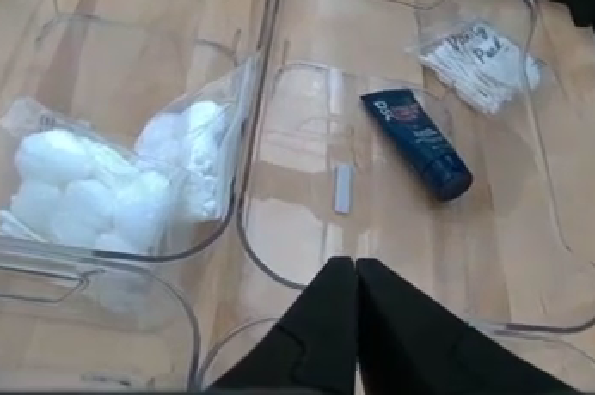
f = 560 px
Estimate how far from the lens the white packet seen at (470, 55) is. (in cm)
It's 46.1 centimeters away.
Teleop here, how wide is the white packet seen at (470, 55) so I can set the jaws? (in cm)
Somewhere near 8.6 centimeters.
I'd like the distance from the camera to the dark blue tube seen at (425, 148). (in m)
About 0.388 meters.
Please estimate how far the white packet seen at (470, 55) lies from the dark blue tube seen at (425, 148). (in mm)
Roughly 123 millimeters.
